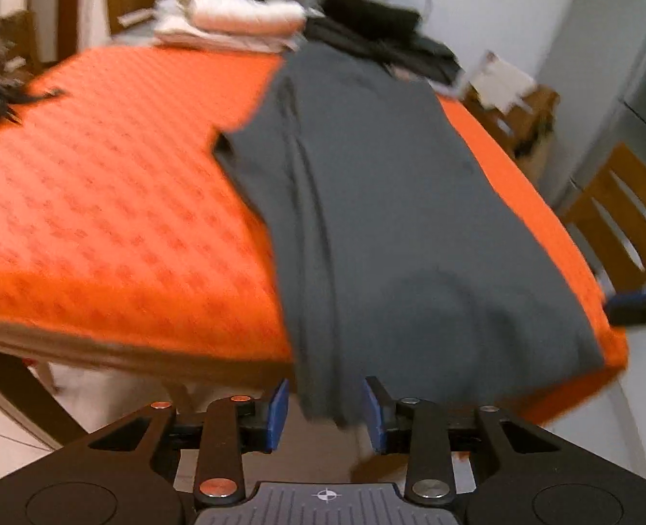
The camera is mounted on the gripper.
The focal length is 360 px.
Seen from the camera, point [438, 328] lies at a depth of 209 mm.
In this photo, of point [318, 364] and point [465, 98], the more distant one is point [465, 98].
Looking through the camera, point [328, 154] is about 304 mm away.
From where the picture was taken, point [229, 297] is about 201 mm away.
